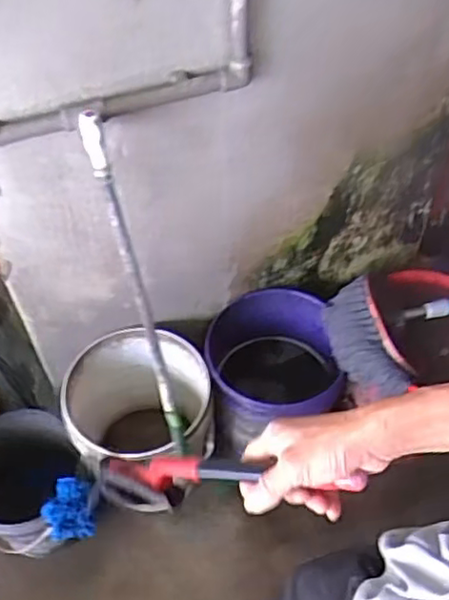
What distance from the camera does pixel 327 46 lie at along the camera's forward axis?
1.047 metres

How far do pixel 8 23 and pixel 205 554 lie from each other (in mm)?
1097

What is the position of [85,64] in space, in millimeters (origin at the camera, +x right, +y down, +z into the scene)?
(-201, -339, 939)

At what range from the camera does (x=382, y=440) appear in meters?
0.549

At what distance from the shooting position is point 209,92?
98.2 cm

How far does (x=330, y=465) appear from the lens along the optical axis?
555 mm

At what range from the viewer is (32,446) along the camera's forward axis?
4.141 feet

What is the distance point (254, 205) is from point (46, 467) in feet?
2.094

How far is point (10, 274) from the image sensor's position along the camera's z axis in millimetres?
1144

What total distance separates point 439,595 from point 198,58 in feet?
2.644

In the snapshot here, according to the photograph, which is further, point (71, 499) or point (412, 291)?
point (412, 291)

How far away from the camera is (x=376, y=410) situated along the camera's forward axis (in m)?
0.552

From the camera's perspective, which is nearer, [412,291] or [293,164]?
[293,164]

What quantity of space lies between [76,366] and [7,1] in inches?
28.10

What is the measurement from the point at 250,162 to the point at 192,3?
28.2 cm

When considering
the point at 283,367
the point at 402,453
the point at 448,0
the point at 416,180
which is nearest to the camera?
the point at 402,453

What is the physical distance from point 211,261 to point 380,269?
0.435m

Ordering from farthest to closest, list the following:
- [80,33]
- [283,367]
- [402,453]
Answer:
[283,367] > [80,33] > [402,453]

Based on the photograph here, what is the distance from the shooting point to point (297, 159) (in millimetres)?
1190

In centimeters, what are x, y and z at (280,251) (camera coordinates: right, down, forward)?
(11.3, -9.8, 134.7)

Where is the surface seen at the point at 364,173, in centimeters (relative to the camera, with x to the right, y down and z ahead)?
(26.5, -24.0, 127.6)

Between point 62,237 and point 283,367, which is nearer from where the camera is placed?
point 62,237

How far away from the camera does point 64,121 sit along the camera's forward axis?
925 millimetres
